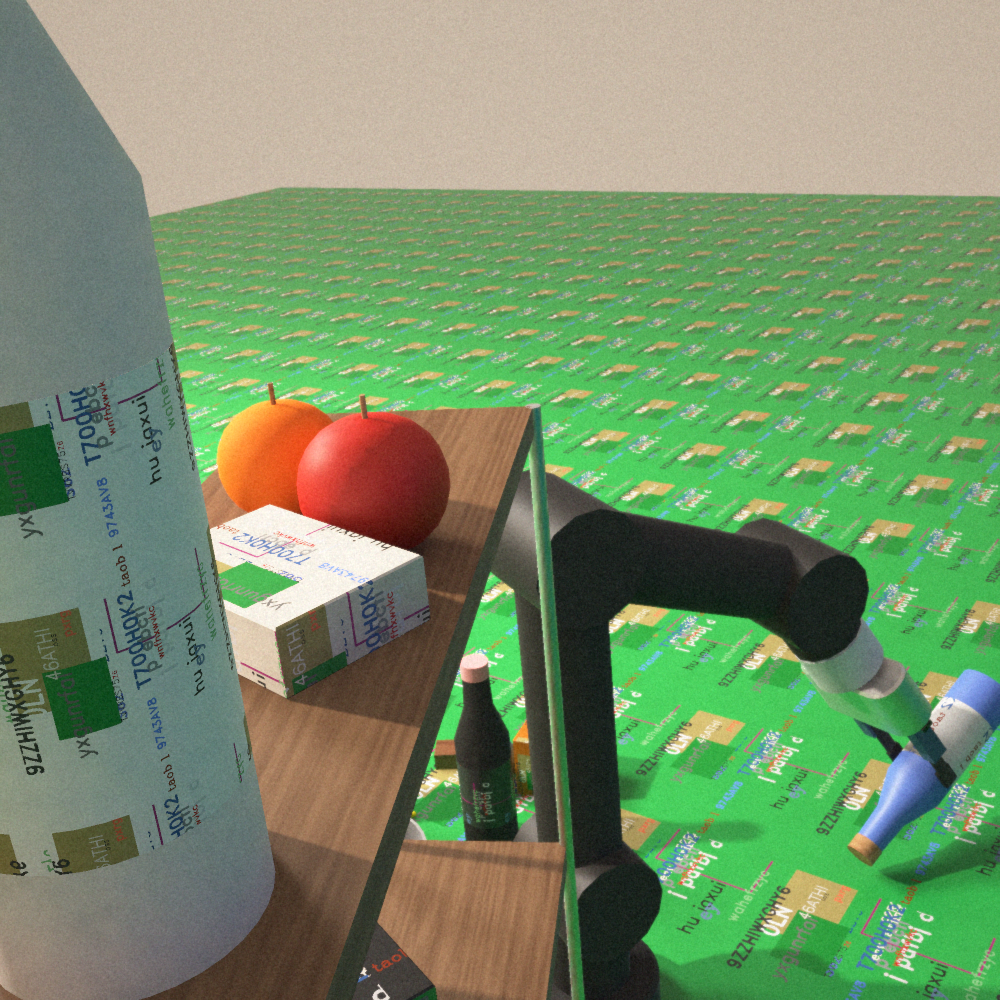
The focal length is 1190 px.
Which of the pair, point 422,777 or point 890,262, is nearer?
point 422,777

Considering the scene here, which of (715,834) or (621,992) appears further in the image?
(715,834)

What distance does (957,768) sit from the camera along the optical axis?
1.221 metres

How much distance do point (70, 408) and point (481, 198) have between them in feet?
19.417

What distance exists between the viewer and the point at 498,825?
1.288m

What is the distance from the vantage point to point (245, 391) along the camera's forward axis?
10.141ft

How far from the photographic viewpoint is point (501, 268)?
4.294m

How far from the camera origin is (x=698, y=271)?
3.972 m

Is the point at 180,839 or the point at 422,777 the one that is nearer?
the point at 180,839

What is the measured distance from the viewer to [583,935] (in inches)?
39.44

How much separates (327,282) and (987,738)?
3.448m

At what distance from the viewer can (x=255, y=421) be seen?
21.06 inches

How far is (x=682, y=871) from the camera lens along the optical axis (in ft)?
4.126

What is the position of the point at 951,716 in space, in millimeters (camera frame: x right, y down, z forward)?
(470, 226, 1237)

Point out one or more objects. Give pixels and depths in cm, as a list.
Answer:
- box (311, 596): 41.9 cm

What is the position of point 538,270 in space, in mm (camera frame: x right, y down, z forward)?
(136, -813, 4207)

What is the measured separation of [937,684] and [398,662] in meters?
1.287

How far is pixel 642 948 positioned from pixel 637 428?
1.574 metres
